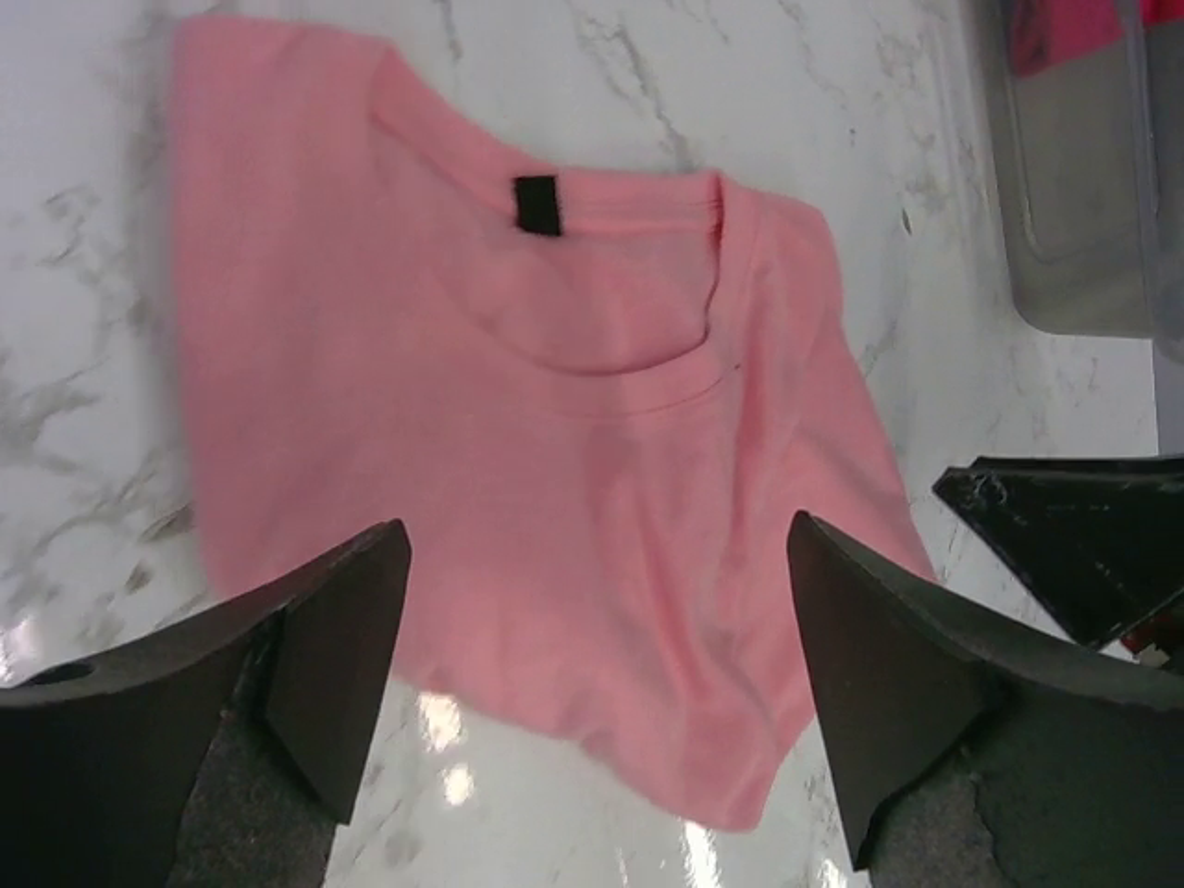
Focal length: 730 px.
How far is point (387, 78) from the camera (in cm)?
23.1
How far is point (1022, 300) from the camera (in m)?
0.432
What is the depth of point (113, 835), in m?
0.063
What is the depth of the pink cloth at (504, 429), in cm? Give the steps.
Real size ≈ 19.4 cm
Edges: (408, 680), (603, 172)
Size in pixels = √((603 − 408)² + (680 − 172)²) = 544 px
Depth = focal length × real size ÷ size in pixels = 730 × 19.4 ÷ 544 = 26.0 cm
